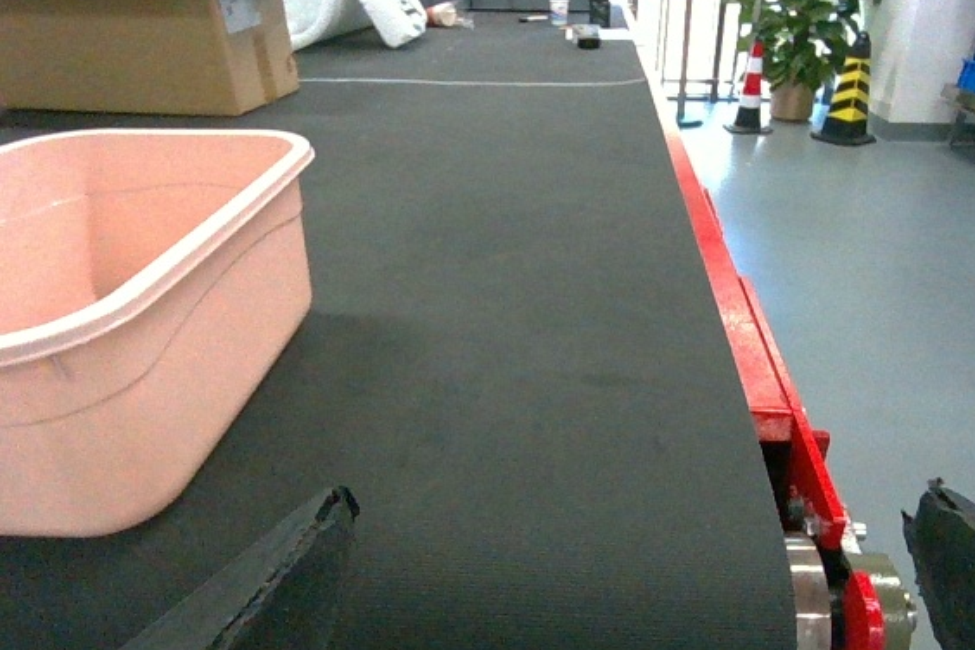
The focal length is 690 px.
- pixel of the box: 121,355
